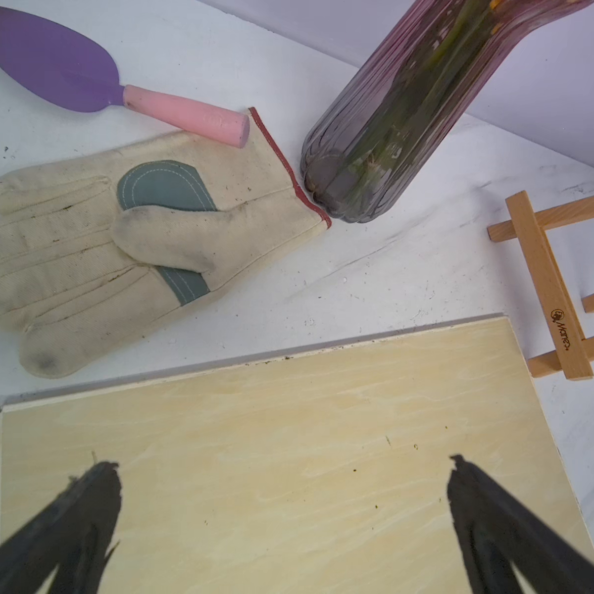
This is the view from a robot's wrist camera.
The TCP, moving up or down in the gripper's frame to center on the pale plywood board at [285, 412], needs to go 10.0cm down.
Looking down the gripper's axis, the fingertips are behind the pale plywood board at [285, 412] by 12.4cm.
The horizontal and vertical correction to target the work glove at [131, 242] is 11.0cm left and 1.3cm up.
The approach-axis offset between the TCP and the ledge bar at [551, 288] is 24.5cm.
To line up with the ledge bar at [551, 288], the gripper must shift right.
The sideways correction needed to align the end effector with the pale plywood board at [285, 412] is 0.4cm left.
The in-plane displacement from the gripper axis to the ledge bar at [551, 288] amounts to 26.8cm right and 6.3cm down.
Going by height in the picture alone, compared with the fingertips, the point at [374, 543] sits lower.
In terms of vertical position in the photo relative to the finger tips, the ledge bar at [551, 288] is further up.
